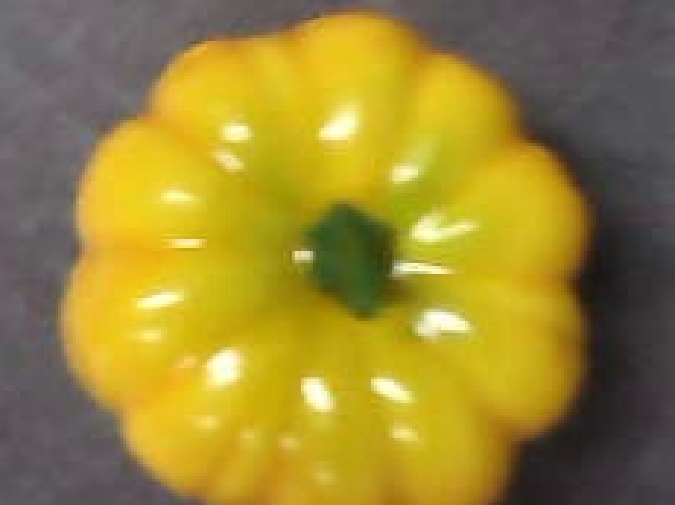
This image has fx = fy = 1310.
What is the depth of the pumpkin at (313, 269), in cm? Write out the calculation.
Actual span ≈ 7.8 cm
Edges: (90, 158), (571, 398)
Span in the image = √((571 − 90)² + (398 − 158)²) = 538 px
Distance = focal length × actual span / span in the image = 1310 × 7.8 / 538 = 19.0 cm
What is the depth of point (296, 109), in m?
0.190
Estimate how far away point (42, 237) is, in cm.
23.8
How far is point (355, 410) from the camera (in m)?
0.179
